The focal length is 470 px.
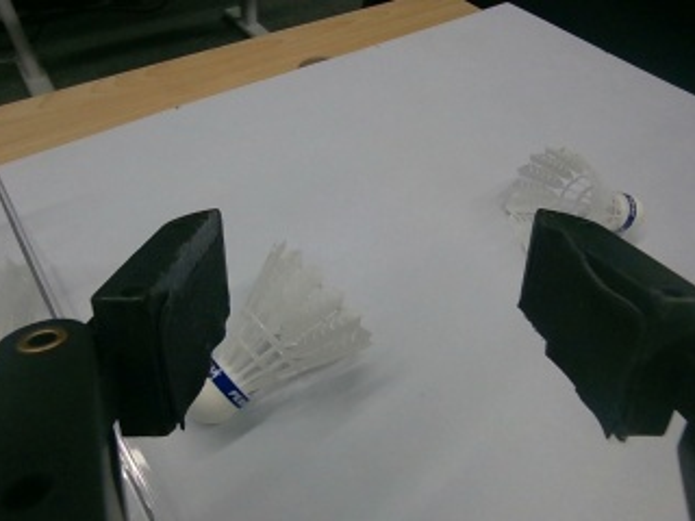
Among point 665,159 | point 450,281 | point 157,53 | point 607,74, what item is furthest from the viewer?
point 157,53

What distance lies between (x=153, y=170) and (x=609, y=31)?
53.3cm

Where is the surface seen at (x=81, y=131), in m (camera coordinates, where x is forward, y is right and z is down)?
(0.345, -0.197, -0.096)

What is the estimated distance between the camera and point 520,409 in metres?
0.226

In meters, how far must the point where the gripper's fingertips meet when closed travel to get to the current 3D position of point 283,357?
0.100

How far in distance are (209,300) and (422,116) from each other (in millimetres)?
321

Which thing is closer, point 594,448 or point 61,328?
point 61,328

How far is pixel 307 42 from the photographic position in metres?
0.460

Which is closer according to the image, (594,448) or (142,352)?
(142,352)

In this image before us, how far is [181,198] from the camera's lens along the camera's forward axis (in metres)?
0.292

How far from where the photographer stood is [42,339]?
0.235 ft

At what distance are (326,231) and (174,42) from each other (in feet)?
5.625

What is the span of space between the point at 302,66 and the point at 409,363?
0.306 meters

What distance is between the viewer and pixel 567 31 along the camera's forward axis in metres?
0.553

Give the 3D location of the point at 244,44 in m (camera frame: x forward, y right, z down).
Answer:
(0.451, -0.100, -0.208)

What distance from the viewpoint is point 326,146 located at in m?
0.341

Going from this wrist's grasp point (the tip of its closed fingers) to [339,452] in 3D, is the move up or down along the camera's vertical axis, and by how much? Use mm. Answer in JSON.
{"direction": "down", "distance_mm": 82}

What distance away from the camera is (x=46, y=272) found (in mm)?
248

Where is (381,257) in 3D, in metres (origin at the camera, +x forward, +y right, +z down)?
(0.279, 0.020, -0.002)

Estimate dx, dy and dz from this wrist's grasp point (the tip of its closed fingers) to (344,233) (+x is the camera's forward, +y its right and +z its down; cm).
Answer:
(17.6, -1.1, -1.9)

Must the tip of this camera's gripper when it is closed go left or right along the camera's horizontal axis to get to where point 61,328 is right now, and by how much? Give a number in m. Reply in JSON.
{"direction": "left", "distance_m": 0.053}

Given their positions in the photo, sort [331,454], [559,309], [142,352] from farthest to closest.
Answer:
[331,454] > [559,309] > [142,352]

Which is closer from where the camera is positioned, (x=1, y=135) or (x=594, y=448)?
(x=594, y=448)

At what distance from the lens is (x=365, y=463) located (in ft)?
0.667

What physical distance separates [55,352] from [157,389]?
16mm

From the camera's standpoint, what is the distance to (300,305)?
19.4 centimetres

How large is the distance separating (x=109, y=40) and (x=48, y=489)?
6.456 ft
